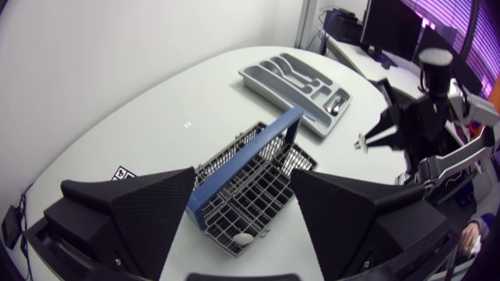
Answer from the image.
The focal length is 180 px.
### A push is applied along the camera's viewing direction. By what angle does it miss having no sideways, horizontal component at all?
approximately 36 degrees

